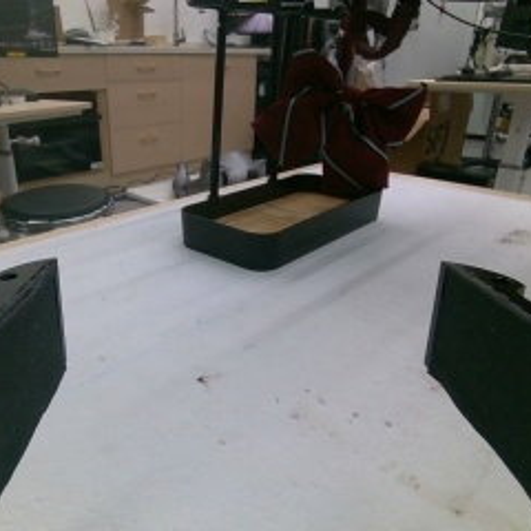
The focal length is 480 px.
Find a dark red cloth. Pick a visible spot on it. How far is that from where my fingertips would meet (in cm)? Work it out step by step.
Where the fingertips would meet: at (240, 297), depth: about 11.4 cm
Dark red cloth: at (335, 125), depth: about 45.2 cm
Forward = object depth - fingertip depth = 45.2 - 11.4 = 33.8 cm
Right of the fingertips: about 11.8 cm
Down from the fingertips: about -14.0 cm
Total distance = sqrt(forward^2 + right^2 + down^2) = sqrt(33.8^2 + 11.8^2 + (-14.0)^2) = 38.4 cm
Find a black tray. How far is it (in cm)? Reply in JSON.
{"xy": [255, 251], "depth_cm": 35.8}
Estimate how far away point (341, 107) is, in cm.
44.6
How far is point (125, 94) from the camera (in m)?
2.81
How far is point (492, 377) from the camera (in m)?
0.08
